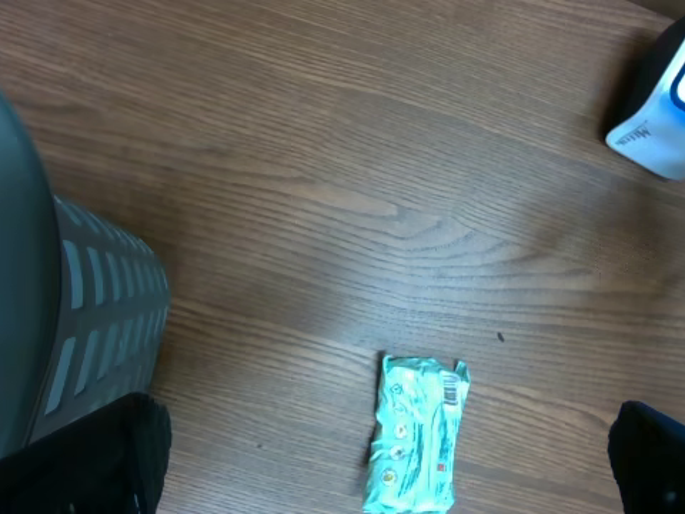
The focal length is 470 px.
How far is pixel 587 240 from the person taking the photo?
404 mm

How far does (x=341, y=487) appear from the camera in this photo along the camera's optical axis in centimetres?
38.3

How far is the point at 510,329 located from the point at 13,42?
0.46 m

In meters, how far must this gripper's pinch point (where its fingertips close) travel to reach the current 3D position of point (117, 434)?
0.05

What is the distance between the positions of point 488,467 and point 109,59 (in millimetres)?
462

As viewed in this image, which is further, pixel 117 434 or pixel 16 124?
pixel 16 124

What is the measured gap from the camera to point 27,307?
0.376ft

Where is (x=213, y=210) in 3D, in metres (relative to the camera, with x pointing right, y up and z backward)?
(-0.103, 0.037, -0.385)

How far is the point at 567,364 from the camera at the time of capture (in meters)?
0.40

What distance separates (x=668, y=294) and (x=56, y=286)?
47.5 cm

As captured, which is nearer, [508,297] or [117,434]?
[117,434]

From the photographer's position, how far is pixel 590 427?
39.8 cm

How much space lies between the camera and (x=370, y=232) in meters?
0.39

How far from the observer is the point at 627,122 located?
364mm

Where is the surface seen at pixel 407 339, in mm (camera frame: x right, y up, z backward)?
(56, -70, -391)

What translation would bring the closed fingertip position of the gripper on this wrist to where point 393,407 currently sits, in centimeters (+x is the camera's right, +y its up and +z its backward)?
(3.3, -8.6, -27.2)

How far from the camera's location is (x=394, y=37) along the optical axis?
0.40 m

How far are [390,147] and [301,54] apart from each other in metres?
0.11

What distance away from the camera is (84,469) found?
0.08m

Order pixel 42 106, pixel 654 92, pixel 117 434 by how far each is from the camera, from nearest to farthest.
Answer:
1. pixel 117 434
2. pixel 654 92
3. pixel 42 106

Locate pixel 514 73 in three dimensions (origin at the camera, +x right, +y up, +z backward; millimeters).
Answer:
(155, 166, -405)

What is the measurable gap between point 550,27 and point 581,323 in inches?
10.73

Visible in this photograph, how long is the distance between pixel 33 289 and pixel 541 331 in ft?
1.25

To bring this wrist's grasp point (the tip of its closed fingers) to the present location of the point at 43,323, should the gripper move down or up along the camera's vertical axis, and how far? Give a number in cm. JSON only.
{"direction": "up", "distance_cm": 1.8}

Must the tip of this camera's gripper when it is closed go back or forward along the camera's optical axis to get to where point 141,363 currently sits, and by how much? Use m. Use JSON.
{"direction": "forward", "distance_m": 0.224}

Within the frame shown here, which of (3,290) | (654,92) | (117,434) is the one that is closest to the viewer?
(117,434)

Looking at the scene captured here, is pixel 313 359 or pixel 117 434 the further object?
pixel 313 359
